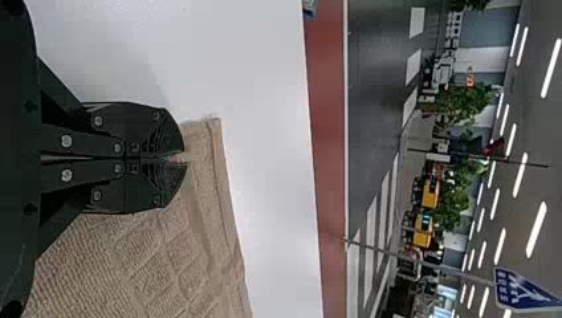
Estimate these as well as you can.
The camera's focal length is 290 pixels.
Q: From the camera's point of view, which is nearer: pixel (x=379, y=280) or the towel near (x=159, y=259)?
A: The towel near (x=159, y=259)
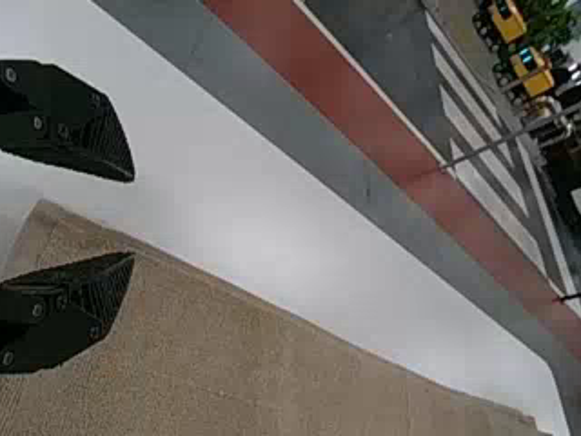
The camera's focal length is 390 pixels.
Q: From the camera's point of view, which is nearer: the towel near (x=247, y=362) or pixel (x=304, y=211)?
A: The towel near (x=247, y=362)
